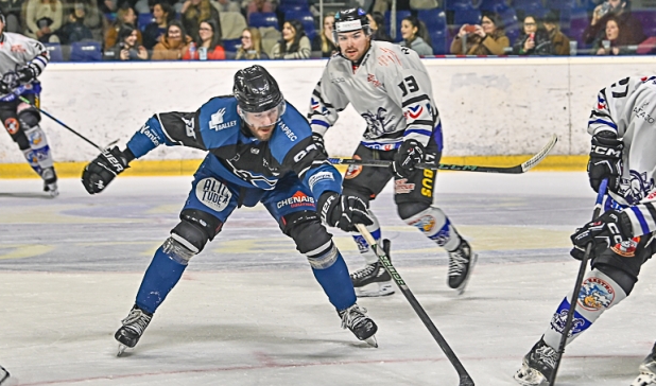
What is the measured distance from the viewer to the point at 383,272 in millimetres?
9693

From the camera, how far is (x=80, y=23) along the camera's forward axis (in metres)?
19.2

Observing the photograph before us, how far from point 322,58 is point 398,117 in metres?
9.46

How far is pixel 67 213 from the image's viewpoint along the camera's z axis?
14.7m

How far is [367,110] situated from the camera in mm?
9631

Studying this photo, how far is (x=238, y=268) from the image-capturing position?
10623mm

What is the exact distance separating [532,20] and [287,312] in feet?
35.7

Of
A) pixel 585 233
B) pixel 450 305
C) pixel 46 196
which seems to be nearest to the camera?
pixel 585 233

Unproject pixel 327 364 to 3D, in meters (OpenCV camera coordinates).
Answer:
(0.00, 0.53, 7.09)

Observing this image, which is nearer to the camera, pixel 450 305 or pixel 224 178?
pixel 224 178

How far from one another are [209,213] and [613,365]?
1.39 metres

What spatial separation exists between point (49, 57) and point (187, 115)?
10.7 meters

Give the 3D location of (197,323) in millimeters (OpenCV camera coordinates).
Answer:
(-468, 472, 8335)

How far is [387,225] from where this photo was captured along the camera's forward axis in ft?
44.0

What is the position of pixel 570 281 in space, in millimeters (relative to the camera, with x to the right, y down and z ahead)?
(1038, 379, 9886)

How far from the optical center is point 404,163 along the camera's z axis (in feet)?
29.0

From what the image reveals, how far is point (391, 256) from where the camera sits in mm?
11356

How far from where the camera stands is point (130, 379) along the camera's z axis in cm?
673

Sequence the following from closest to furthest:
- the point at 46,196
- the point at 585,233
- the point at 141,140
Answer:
the point at 585,233, the point at 141,140, the point at 46,196

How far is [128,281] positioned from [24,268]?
87 cm

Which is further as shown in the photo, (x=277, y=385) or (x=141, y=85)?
(x=141, y=85)

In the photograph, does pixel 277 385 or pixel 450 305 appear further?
pixel 450 305

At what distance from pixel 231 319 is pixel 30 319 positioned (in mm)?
735
